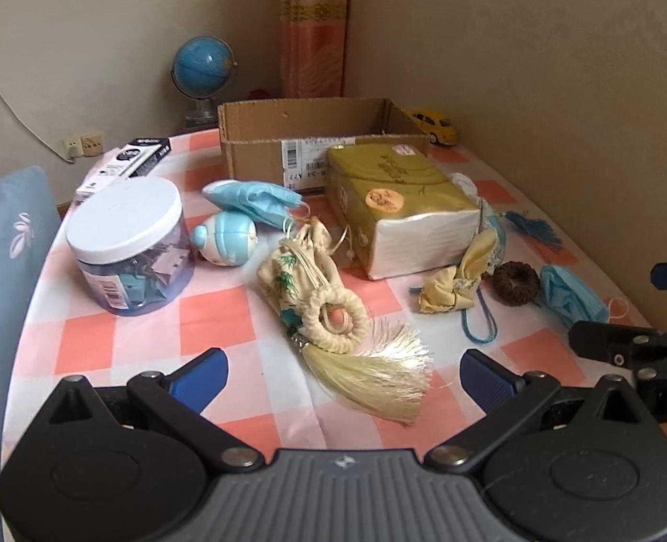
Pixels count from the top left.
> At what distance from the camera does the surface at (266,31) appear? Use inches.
about 42.2 in
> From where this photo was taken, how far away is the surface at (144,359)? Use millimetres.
about 223 mm
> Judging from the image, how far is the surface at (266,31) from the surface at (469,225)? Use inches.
about 47.4 in
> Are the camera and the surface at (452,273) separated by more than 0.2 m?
yes
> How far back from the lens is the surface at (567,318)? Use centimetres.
about 25.2 cm
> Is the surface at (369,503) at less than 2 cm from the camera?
no
